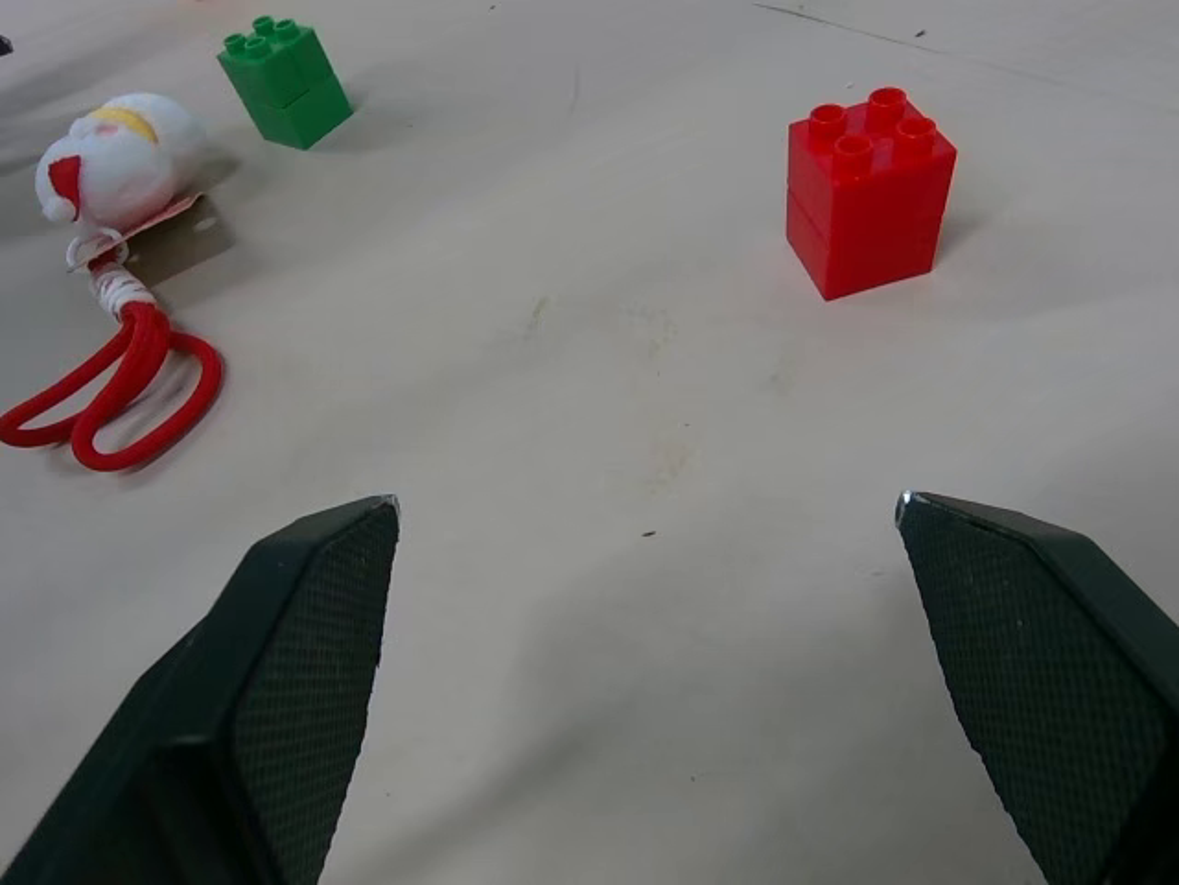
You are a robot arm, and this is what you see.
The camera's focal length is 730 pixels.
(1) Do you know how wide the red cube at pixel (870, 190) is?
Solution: Approximately 4.2 cm.
